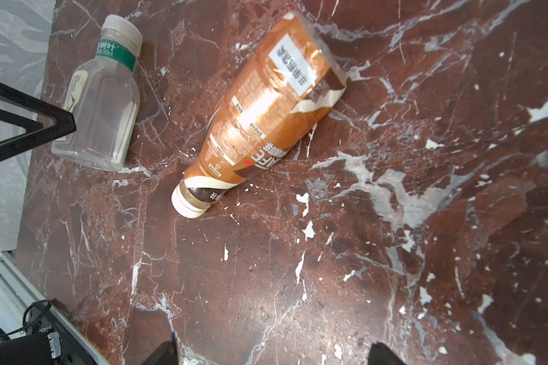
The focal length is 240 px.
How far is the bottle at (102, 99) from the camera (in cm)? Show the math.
Physical size ≈ 16.6 cm
Opposite edges: (85, 164), (125, 19)
Apparent size = √((125 − 85)² + (164 − 19)²) = 150 px
Depth = focal length × physical size / apparent size = 240 × 16.6 / 150 = 26.6 cm
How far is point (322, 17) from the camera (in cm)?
19.0
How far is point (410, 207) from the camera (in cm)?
15.3
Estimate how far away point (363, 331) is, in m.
0.163
